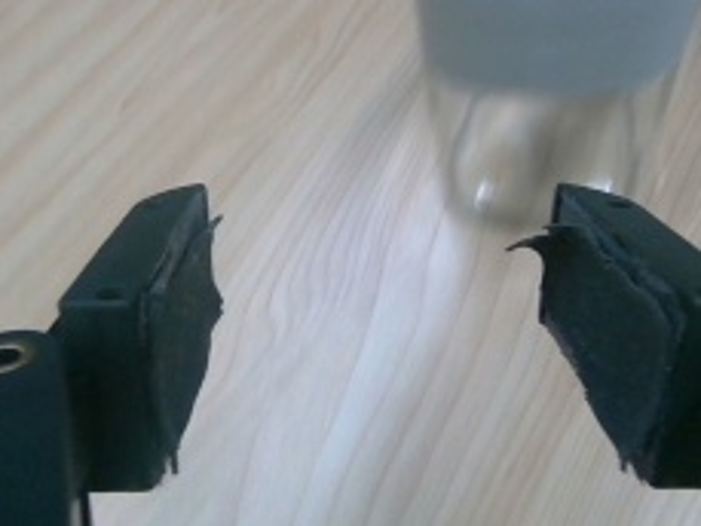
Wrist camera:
How far does the point at (130, 356) lie from the point of view of this shot? (Unit: centimeters)
Answer:
7.7cm
Depth to the point at (378, 292), please. (Unit: centimeters)
Answer:
23.8cm
Give the depth of the point at (577, 503) relative to the camera. (Unit: centimeters)
Answer:
18.9cm
